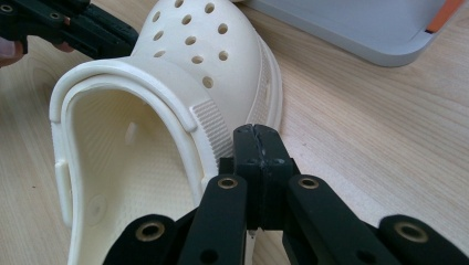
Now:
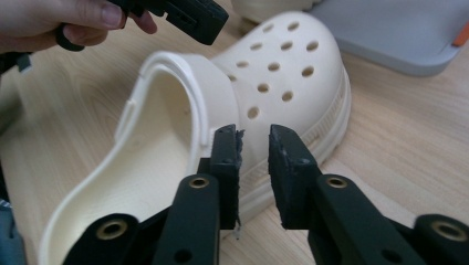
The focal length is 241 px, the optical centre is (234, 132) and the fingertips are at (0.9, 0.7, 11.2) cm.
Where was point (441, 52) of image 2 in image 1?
[414, 38]
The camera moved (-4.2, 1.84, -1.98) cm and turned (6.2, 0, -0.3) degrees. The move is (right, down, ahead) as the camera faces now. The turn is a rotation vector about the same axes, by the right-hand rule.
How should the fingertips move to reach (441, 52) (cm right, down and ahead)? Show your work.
In image 1: (414, 38)
Lens distortion: small
Corrected for the turn = (414, 38) rotated by (-6.2, 0, 0.3) degrees = (408, 68)
Parallax in x = 408 - 441 = -33 px
Pixels from centre = 408 - 234 = 174 px
Depth = (focal length * move right - pixels from centre * move ahead) / parallax = (241 * (-4.2) - 174 * (-1.98)) / (-33) = (-1012.2 - (-344.52)) / (-33) = -667.68 / (-33) = 20.2 cm
Right of the camera ≈ 17.6 cm
Down from the camera ≈ -6.8 cm
From the fingertips = (right, down, depth) - fingertips = (17.6, -6.8, 20.2) - (0.9, 0.7, 11.2) = (16.7, -7.5, 9.0) cm
Between the fingers? no
